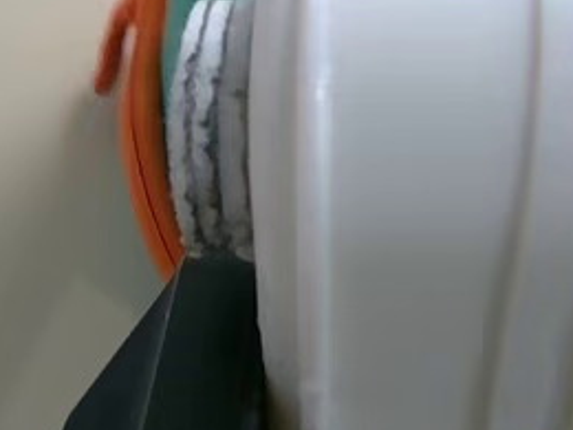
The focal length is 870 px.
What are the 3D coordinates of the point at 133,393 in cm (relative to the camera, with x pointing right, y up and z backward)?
(-1.1, -1.3, -6.5)

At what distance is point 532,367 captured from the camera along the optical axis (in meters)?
0.057

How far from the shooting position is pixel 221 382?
0.064 metres

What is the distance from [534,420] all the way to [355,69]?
2.7cm

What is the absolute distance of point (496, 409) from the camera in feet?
0.192

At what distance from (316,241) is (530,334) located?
0.015m

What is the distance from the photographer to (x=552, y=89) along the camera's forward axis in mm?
53

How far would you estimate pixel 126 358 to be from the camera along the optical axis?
2.68 inches

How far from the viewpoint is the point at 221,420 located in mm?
61

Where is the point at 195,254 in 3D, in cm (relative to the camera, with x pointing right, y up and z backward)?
(-0.8, -0.4, -8.1)

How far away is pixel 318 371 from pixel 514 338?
0.013m

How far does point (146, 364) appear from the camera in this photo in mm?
67

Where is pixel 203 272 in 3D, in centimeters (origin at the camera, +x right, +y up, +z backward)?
(-0.7, -0.5, -7.5)

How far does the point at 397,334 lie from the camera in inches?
2.22

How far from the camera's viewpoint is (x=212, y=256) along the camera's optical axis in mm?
77

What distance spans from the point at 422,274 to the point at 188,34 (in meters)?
0.034
